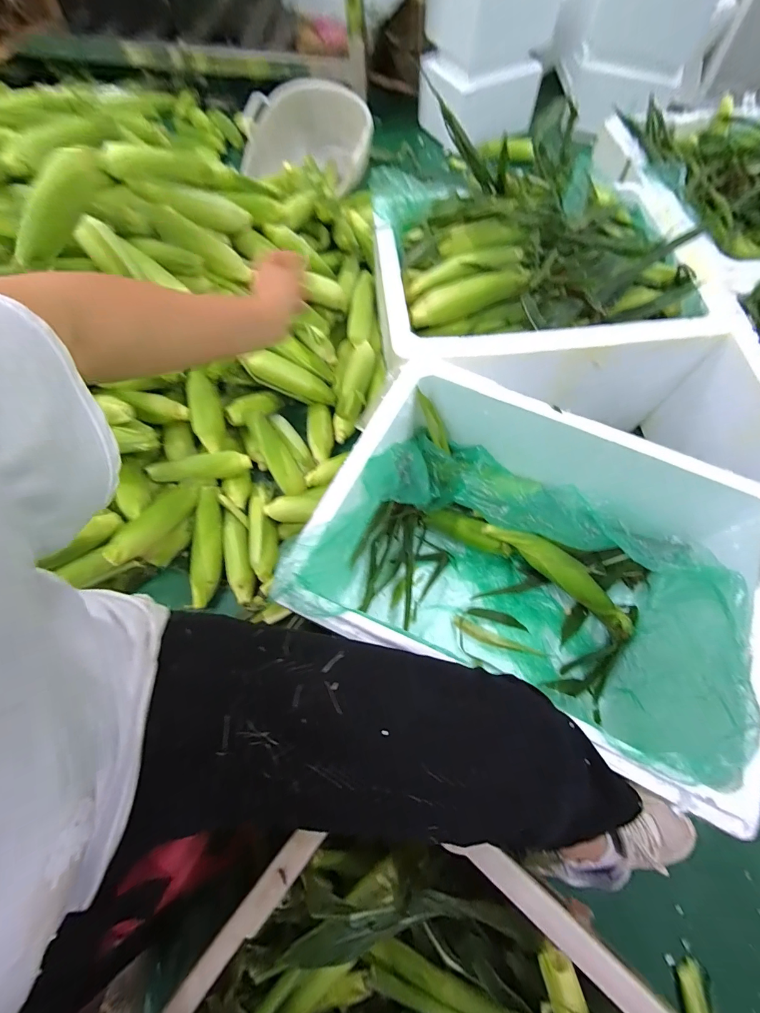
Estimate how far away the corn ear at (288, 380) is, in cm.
85.8
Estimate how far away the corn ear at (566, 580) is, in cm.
72.1
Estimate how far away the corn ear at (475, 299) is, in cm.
68.4
